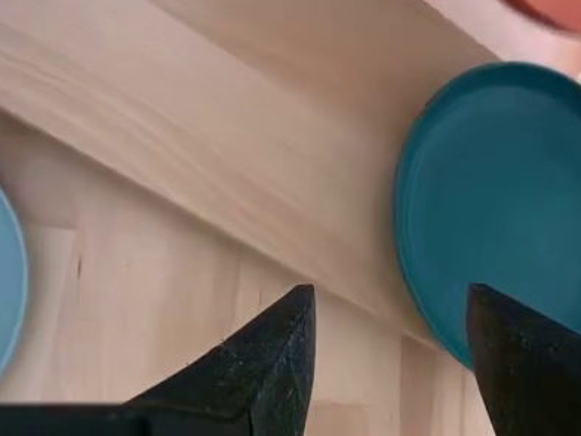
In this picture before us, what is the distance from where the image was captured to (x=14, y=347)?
0.263 meters

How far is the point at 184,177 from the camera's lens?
10.18 inches

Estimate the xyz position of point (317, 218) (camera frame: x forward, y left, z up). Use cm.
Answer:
(27.3, -1.6, 0.0)

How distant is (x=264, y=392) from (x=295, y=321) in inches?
0.83

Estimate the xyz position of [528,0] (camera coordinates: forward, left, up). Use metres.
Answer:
(0.218, -0.115, 0.106)

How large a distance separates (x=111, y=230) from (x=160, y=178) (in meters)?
0.053

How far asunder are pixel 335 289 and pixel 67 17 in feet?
0.650

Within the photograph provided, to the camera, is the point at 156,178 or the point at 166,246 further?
the point at 166,246

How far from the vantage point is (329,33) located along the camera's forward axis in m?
0.293

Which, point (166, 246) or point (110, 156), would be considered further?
point (166, 246)

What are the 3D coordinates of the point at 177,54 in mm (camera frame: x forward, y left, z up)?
(268, 60, 88)

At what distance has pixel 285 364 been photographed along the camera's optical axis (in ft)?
0.245

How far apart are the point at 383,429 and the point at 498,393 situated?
24.7 cm

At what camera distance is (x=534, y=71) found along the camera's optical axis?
280mm

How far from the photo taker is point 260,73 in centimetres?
27.8

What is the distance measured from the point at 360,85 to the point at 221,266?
0.458 feet

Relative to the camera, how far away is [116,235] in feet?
0.939

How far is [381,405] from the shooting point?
0.308 meters

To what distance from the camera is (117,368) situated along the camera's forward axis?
27.5 centimetres

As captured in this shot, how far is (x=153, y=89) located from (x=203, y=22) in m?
0.049
